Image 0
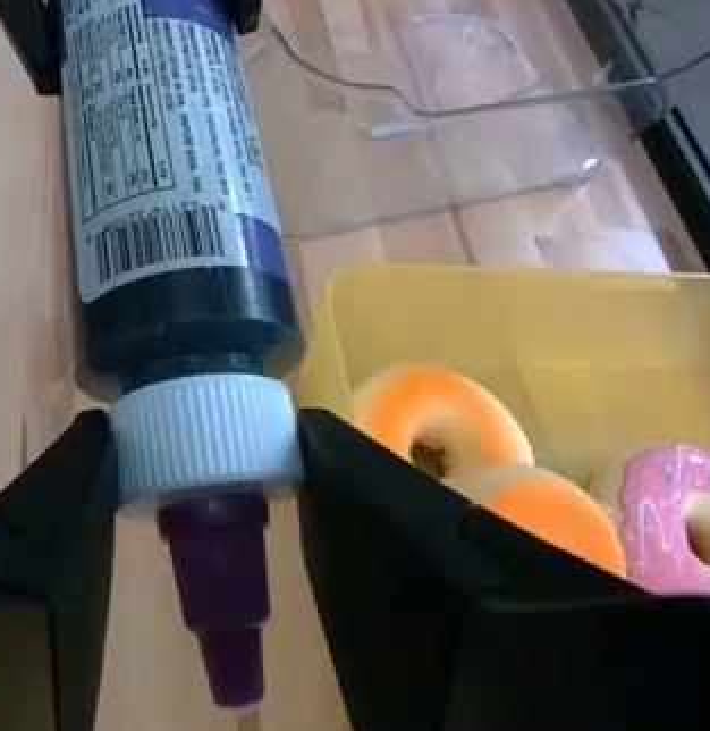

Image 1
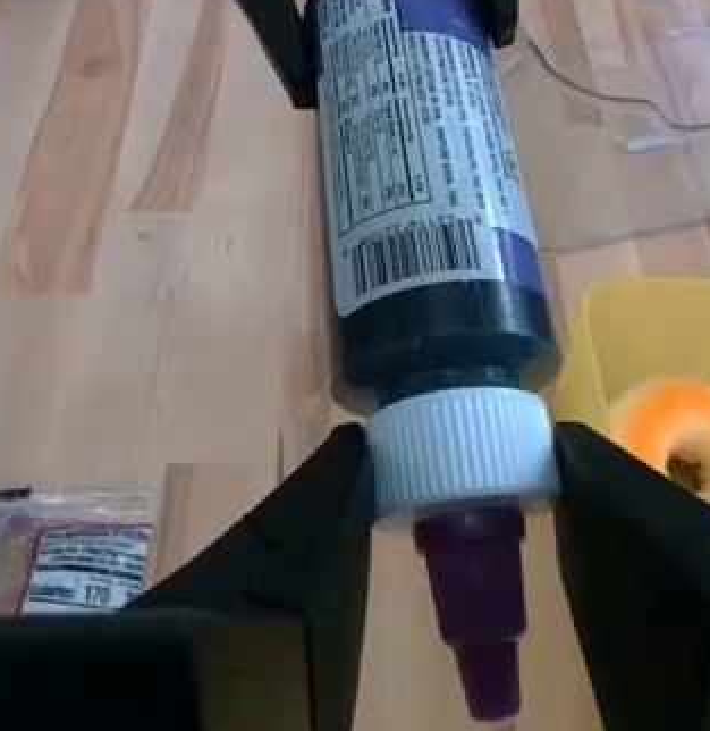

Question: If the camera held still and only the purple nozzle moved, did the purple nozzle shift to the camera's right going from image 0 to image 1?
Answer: yes

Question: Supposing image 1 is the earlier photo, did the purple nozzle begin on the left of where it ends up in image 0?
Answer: no

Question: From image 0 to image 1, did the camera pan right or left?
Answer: left

